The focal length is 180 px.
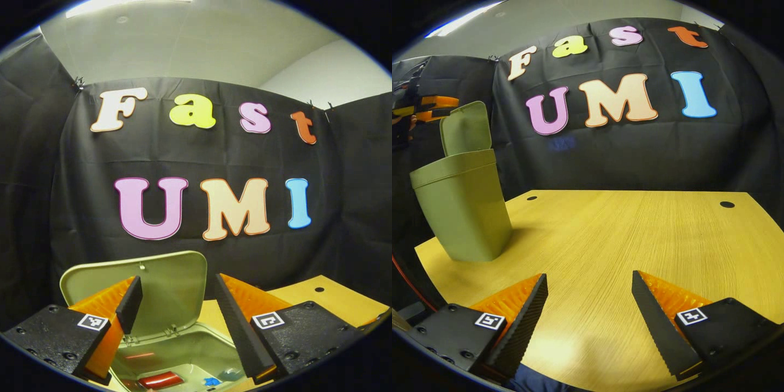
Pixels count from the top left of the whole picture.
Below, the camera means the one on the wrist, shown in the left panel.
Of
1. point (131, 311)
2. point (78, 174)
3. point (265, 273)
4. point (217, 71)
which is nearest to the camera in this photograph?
point (131, 311)

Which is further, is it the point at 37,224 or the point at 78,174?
the point at 78,174

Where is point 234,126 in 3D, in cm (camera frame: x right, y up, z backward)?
(19.1, 38.1, -75.4)

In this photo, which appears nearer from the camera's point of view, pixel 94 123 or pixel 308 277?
pixel 94 123

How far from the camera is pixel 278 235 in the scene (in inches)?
29.59

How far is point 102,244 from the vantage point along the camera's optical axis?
2.056 feet

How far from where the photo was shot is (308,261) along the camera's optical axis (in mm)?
765

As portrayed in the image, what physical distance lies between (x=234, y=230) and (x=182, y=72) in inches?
75.27

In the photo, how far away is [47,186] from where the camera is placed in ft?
1.677

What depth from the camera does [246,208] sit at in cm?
73.7

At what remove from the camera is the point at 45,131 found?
42.8 centimetres

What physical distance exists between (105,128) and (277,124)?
868 mm

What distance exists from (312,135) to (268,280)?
3.184 feet

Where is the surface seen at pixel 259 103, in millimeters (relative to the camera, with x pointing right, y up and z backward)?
(367, 581, -787)

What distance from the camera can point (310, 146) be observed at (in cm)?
81.5

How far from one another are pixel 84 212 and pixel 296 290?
3.614 feet

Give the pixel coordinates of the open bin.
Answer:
[179, 356]

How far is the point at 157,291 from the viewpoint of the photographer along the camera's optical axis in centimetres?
16.5
